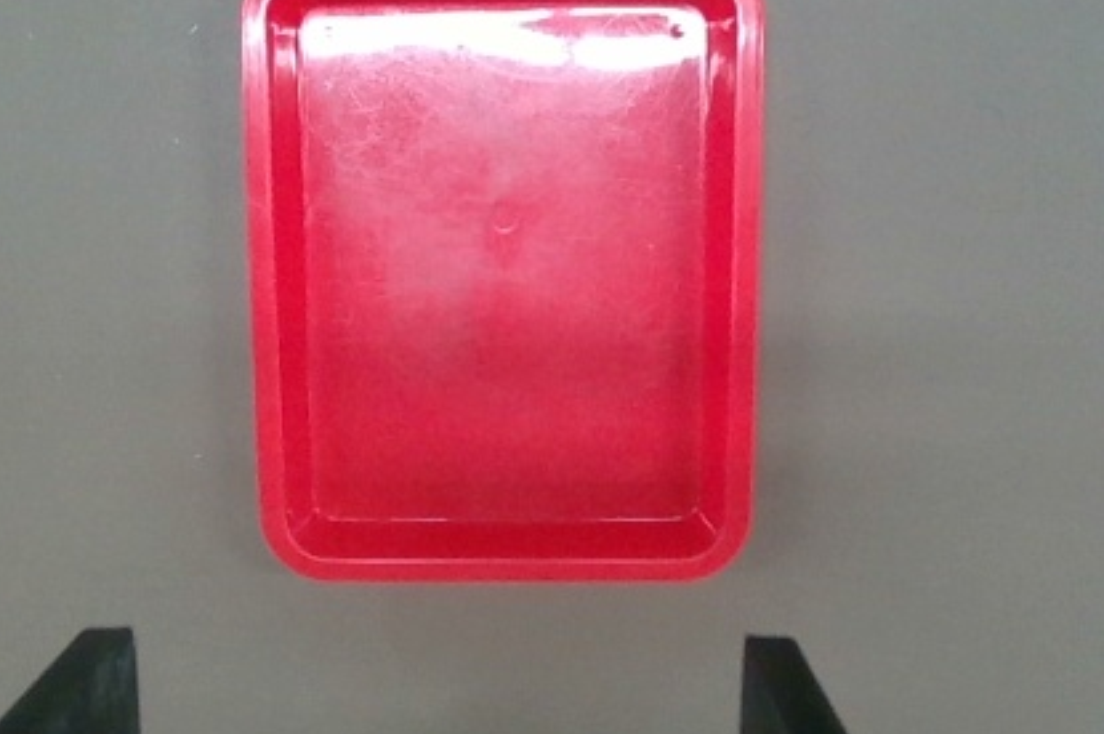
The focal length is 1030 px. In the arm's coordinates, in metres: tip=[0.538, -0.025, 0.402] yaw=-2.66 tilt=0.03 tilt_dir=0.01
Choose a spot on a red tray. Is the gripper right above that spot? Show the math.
Red tray: pixel (501, 144)
Where the gripper would land: (508, 315)
Gap right in the image ≈ -0.002 m
Gap up in the image ≈ 0.093 m
Image right, in the arm's axes = (cos(yaw), sin(yaw)) = (cos(-2.66), sin(-2.66)) = (-0.886, -0.463)
Image up, in the arm's axes = (-sin(yaw), cos(yaw)) = (0.463, -0.886)
Move = gap right · image right + gap up · image up = -0.002 · (-0.886, -0.463) + 0.093 · (0.463, -0.886) = (0.045, -0.081) m
Goal = tip + move = (0.538, -0.025) + (0.045, -0.081) = (0.583, -0.106) m
Length of the move = √(0.045² + (-0.081)²) = 0.093 m
Lined up (within 0.02 m)? 0.093 ≥ 0.02, so no
